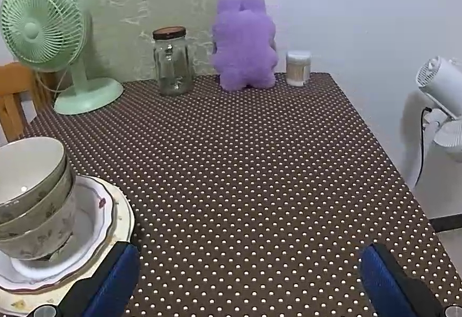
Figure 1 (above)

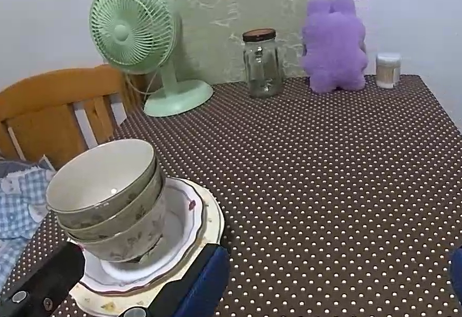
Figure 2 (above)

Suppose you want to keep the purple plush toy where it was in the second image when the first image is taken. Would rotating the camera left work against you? No.
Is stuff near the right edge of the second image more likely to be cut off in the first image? No.
